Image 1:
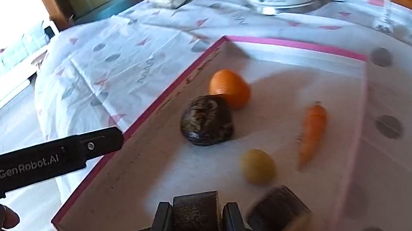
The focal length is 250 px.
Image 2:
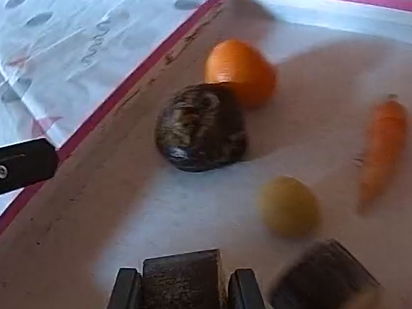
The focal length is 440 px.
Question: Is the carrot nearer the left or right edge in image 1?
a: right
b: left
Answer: a: right

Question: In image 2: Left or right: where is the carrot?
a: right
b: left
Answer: a: right

